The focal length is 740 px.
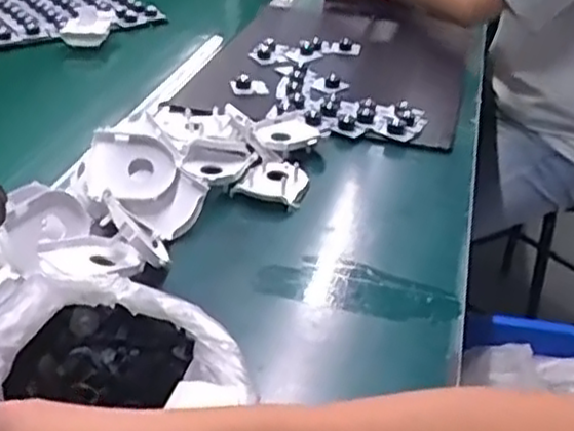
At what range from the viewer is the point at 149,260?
2.006 ft

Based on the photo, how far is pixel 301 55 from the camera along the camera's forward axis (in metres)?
1.062

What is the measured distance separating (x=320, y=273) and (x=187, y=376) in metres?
0.224

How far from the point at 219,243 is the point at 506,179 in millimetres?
667

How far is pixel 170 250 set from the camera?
66.8 cm

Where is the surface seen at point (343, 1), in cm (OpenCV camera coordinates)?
(9.4, -35.7, 122.9)

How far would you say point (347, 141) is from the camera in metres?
0.857

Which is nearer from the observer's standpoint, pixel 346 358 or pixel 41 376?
pixel 41 376

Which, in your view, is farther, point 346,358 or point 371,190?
point 371,190

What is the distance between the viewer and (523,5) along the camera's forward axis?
1078 mm

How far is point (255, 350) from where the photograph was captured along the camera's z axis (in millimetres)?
568

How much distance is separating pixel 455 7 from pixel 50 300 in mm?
926

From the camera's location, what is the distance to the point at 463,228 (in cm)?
70.7

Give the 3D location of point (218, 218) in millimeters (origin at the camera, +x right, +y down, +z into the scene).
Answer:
(-67, 3, 718)

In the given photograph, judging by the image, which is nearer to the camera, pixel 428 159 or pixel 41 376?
pixel 41 376

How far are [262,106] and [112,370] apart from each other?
54.6 centimetres

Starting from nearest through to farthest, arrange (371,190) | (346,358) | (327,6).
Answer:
(346,358)
(371,190)
(327,6)

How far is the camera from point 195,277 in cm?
64.5

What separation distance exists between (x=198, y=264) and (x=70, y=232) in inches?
4.66

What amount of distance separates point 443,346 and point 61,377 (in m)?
0.286

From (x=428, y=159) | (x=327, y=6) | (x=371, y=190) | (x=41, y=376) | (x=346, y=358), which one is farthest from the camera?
(x=327, y=6)

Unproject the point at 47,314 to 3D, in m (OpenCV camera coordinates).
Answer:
(-0.157, 0.065, 0.479)

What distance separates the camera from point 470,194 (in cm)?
78.3
